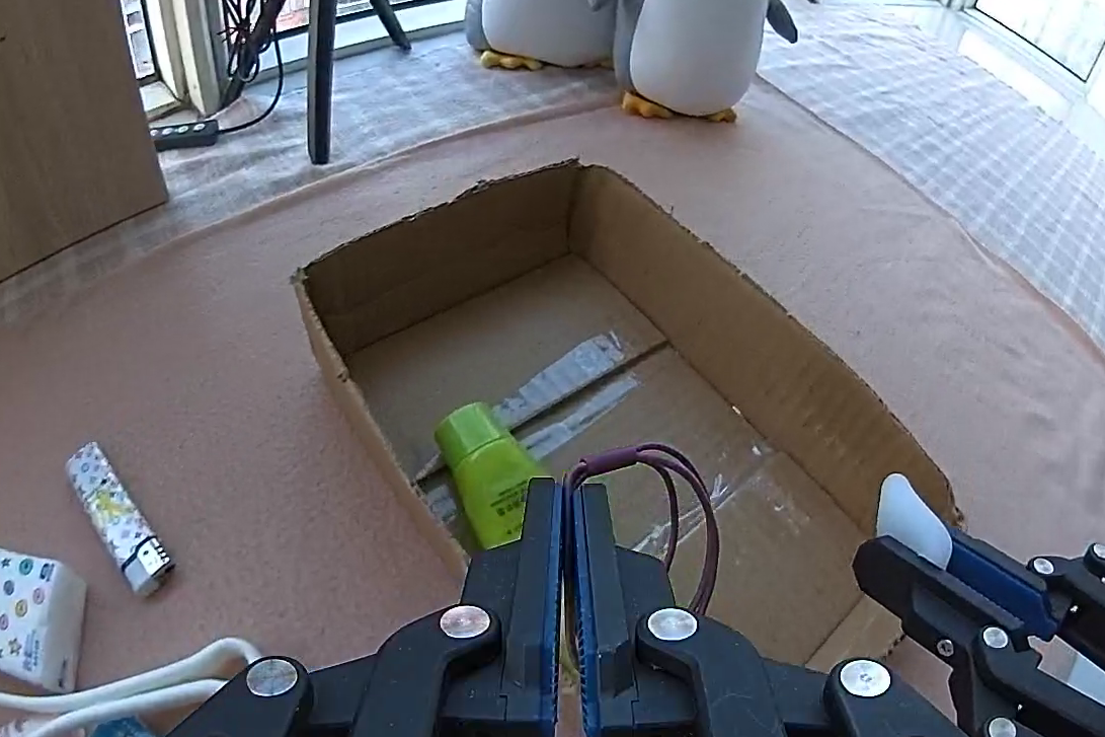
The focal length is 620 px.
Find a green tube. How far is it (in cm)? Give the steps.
Pixel: (491, 467)
Edge pixels: (456, 488), (530, 454)
Size in pixels = sqrt((530 - 456)^2 + (488 - 454)^2) = 81 px
Real size: about 3.2 cm
Distance from the camera = focal length * real size / size in pixels = 620 * 3.2 / 81 = 24.5 cm
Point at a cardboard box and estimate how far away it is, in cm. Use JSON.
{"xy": [553, 298], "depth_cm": 33.5}
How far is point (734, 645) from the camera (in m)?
0.072
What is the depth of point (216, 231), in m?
0.343
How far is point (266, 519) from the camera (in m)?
0.237
